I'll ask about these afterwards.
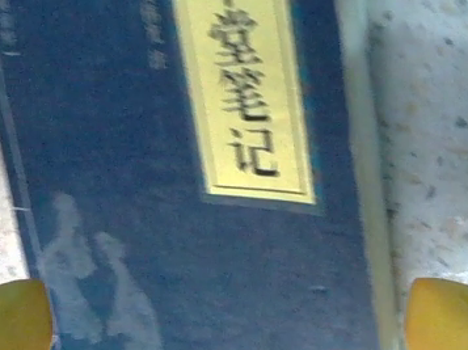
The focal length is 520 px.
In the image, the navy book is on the left.
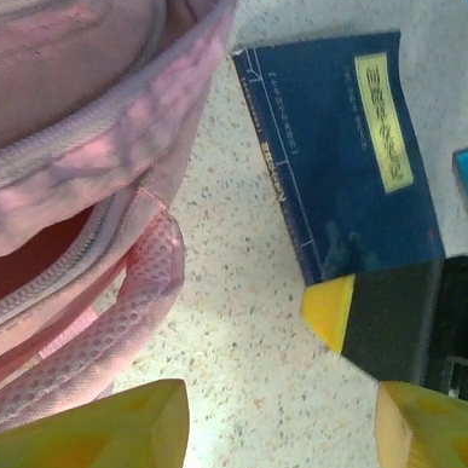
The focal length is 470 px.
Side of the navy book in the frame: right.
